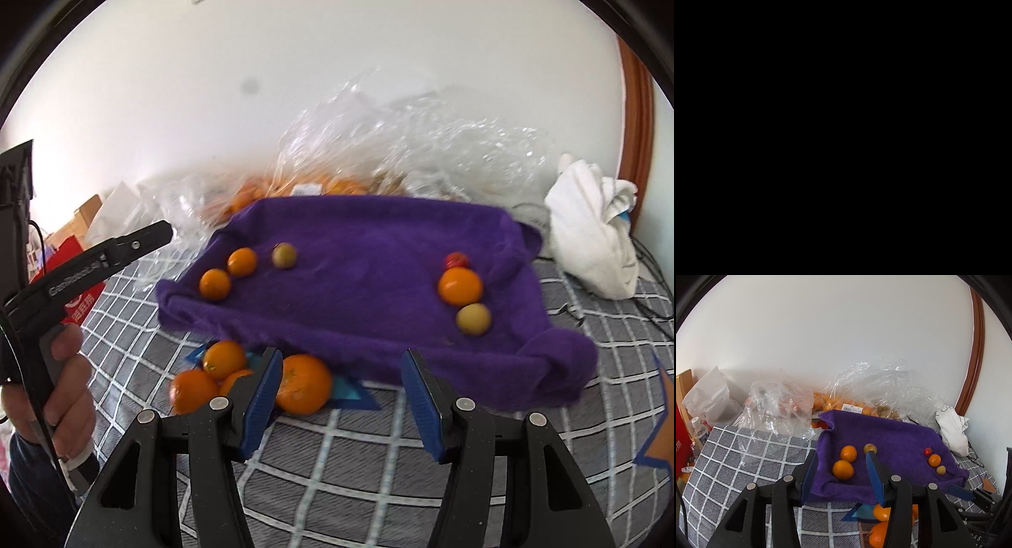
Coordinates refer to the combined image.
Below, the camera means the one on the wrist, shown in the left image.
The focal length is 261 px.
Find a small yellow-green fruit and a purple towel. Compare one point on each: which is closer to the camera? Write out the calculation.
Small yellow-green fruit: at (283, 253), depth ≈ 26.1 cm
Purple towel: at (357, 235), depth ≈ 30.0 cm
Comparison: 26.1 < 30.0
Answer: small yellow-green fruit
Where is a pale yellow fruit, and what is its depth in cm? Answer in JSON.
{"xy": [474, 319], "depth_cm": 17.4}
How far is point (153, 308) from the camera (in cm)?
26.9
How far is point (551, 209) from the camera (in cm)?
24.2
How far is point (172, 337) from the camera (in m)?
0.229
